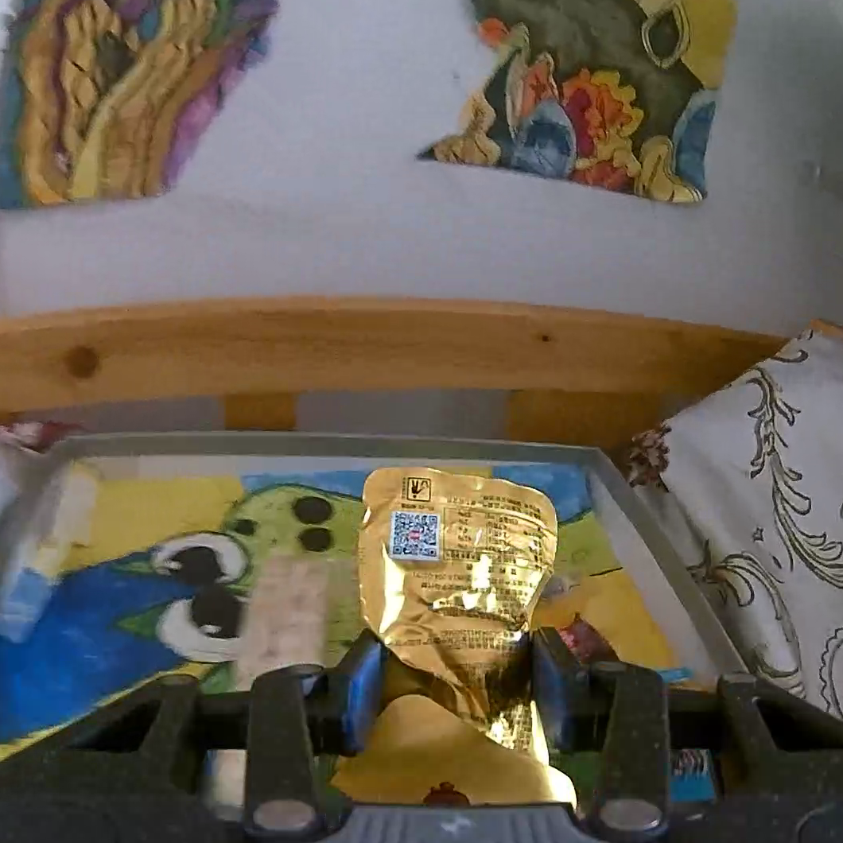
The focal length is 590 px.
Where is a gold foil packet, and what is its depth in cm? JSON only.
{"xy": [455, 553], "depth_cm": 15.1}
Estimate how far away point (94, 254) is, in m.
0.305
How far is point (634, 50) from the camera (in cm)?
33.1
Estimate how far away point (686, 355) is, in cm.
40.0
